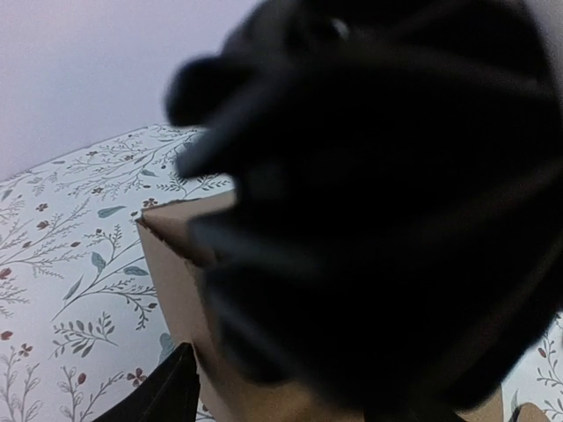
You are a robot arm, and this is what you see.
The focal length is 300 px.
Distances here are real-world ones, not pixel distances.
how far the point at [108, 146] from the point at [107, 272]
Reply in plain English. In the real scene, the point at [108, 146] and the point at [107, 272] are separated by 28.7cm, point to point.
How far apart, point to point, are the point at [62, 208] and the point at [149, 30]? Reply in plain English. The Euclidean distance from the point at [62, 208] to the point at [149, 30] measures 32.9cm.
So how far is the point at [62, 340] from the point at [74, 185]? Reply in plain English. Taking depth into account, the point at [62, 340] and the point at [74, 185] are 23.1cm apart.
